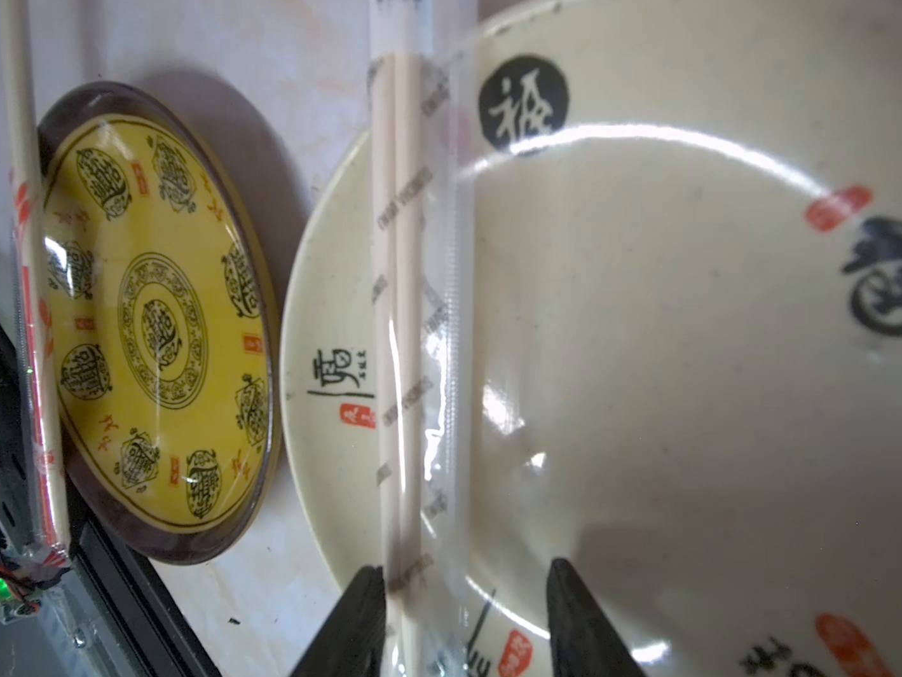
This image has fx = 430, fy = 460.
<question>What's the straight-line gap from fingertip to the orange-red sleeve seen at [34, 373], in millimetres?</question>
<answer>186 mm in a straight line.</answer>
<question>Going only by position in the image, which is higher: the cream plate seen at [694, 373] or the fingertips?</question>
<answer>In the image, the cream plate seen at [694, 373] appears higher than the fingertips.</answer>
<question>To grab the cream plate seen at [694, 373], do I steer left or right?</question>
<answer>Confirmed: right.</answer>
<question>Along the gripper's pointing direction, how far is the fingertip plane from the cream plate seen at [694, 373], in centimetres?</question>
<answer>1.0 cm ahead.</answer>
